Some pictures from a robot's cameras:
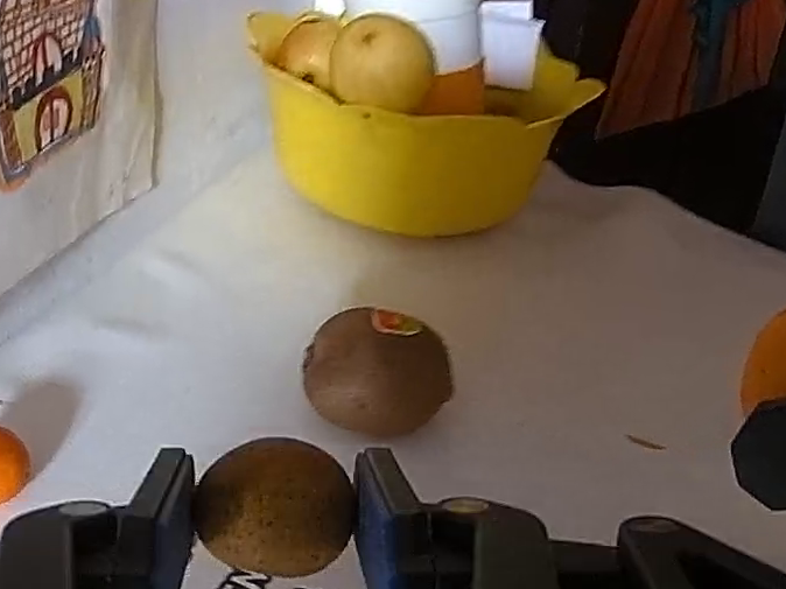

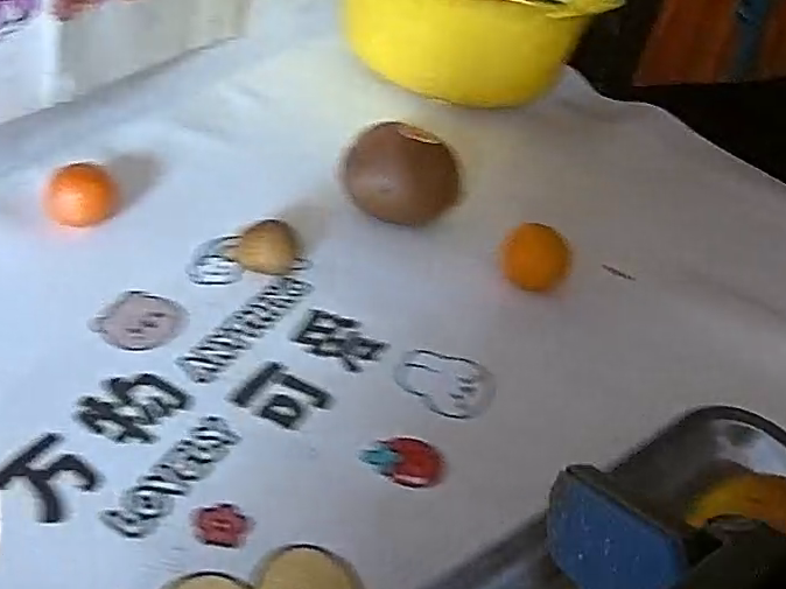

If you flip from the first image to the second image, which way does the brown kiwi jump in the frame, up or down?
up

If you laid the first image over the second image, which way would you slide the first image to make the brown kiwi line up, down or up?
up

